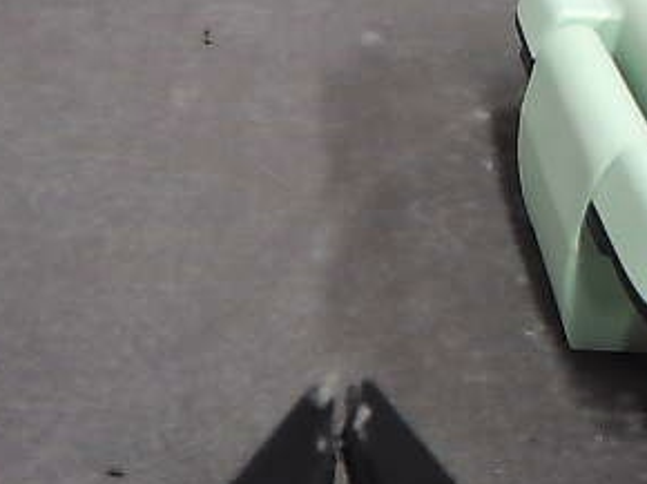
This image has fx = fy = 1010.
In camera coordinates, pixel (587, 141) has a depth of 27.4 centimeters.
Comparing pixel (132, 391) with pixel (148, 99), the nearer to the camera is pixel (132, 391).
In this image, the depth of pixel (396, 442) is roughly 10.2 centimeters.
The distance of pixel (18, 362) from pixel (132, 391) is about 3.3 centimeters.
